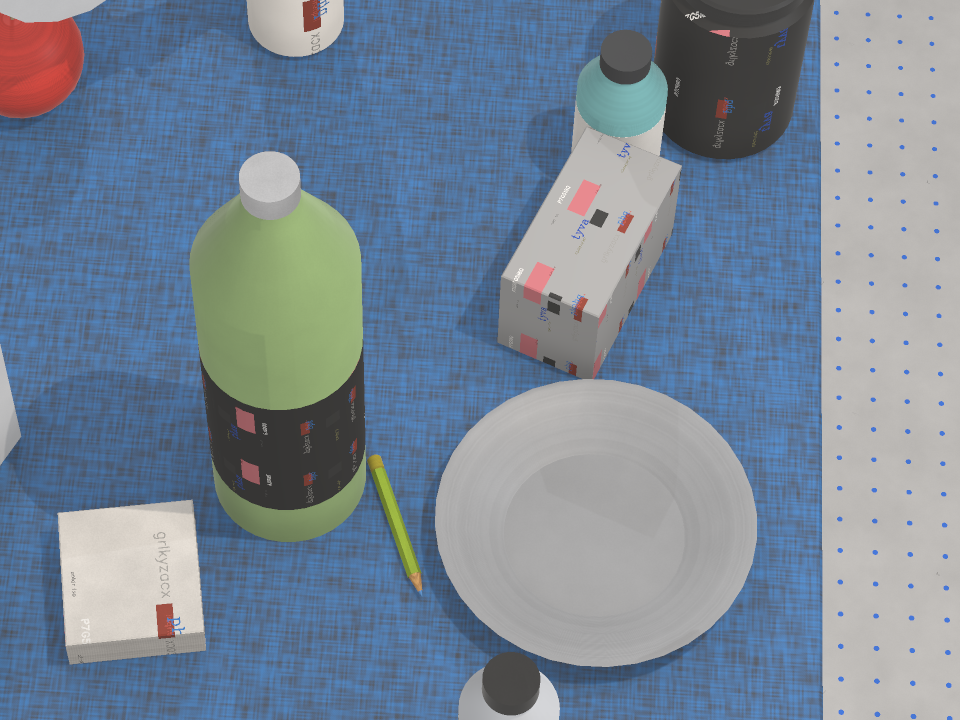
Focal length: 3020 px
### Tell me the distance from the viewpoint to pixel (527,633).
168 cm

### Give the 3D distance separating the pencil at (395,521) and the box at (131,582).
16 cm

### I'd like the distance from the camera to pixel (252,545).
172 cm

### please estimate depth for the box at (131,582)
168 cm

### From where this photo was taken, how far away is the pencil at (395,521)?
172 cm

